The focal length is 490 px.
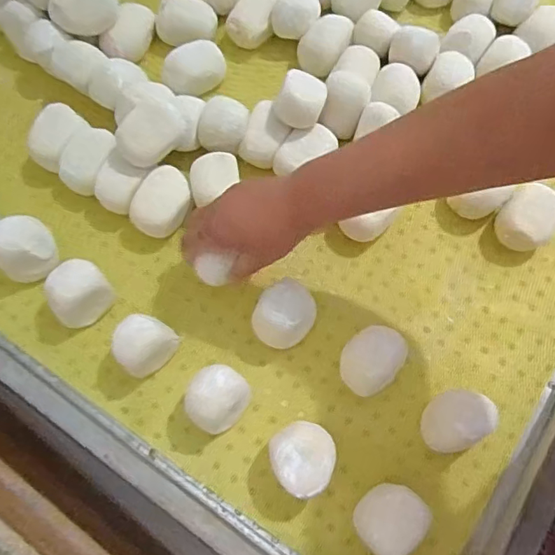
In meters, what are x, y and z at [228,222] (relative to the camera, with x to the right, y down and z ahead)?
(-0.044, -0.049, 0.437)

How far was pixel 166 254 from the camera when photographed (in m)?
0.54

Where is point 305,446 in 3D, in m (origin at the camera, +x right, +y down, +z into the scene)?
(0.023, 0.143, 0.407)

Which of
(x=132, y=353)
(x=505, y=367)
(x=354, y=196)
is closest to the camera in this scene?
(x=354, y=196)

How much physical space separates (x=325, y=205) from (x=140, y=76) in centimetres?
34.2

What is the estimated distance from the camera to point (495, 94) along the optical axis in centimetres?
31.7

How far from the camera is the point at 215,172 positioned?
52.6 centimetres

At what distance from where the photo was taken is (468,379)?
0.49 meters

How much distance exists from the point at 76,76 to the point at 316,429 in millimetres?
467

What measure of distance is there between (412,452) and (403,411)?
1.52 inches

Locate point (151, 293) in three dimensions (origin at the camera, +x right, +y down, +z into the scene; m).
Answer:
(-0.132, 0.017, 0.510)

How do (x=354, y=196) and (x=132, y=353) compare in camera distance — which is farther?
(x=132, y=353)

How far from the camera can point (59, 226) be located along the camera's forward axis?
0.54 m

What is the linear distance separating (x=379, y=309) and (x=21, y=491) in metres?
0.41

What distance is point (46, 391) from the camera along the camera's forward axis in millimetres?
426

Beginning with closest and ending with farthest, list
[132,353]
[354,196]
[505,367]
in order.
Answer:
1. [354,196]
2. [132,353]
3. [505,367]

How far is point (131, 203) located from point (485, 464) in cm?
43.0

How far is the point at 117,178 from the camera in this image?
51.4 cm

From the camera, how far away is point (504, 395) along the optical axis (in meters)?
0.48

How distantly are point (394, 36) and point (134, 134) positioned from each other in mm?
331

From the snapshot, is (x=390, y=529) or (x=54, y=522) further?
(x=54, y=522)

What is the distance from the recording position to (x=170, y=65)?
59.1 cm

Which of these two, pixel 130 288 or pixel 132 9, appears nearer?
pixel 130 288
